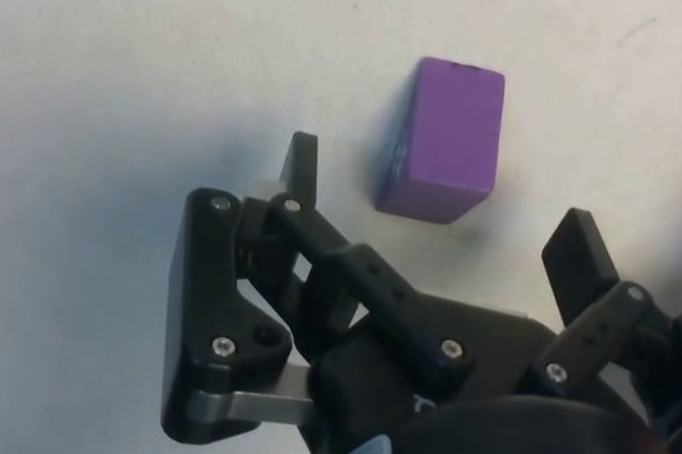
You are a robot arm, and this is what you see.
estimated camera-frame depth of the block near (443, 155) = 24 centimeters
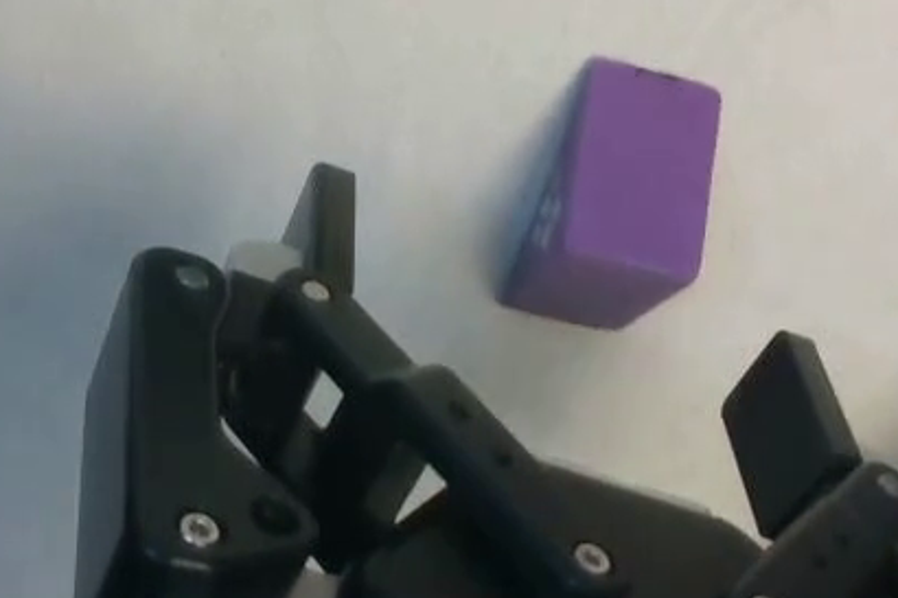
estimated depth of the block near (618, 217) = 27 centimeters
